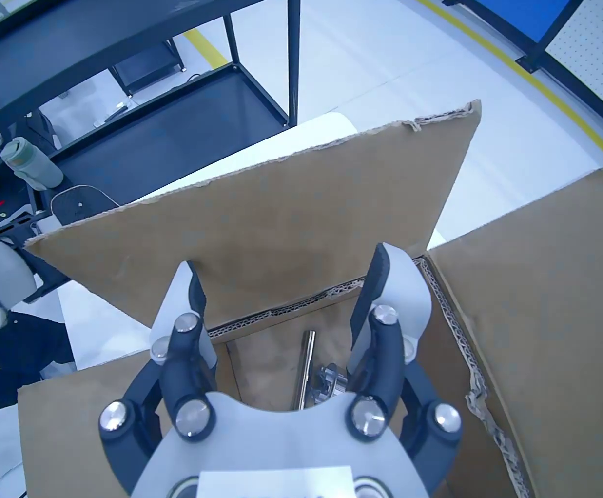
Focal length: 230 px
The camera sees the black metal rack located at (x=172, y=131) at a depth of 67.3 cm.
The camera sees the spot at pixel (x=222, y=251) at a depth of 12.8 cm.
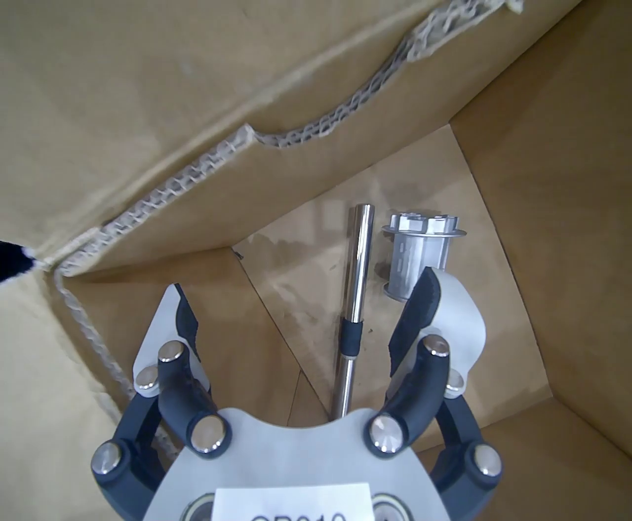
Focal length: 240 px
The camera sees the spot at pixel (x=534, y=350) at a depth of 27.1 cm.
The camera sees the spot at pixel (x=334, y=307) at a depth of 28.7 cm.
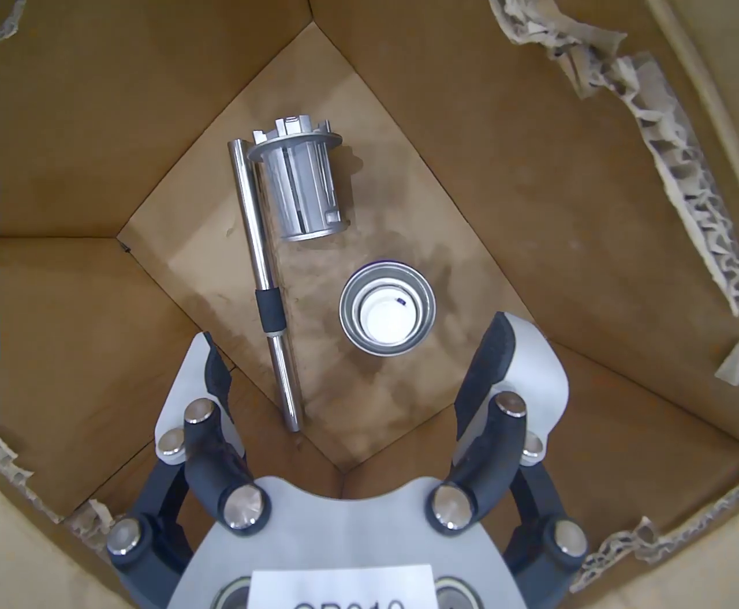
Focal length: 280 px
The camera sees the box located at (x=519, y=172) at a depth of 11.2 cm.
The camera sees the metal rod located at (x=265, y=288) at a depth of 20.8 cm.
